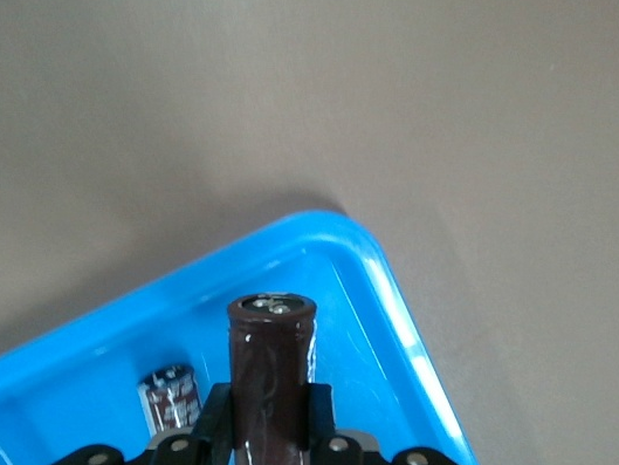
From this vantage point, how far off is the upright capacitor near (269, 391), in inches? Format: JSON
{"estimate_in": 5.5}

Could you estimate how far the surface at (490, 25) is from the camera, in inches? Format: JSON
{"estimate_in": 9.3}

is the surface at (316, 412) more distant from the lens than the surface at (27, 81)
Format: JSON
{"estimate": false}

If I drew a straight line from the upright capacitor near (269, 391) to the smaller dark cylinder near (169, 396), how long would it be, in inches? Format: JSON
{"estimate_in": 4.3}

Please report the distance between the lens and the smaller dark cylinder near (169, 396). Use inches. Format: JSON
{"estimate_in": 8.8}

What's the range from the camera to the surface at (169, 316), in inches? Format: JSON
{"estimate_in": 9.4}

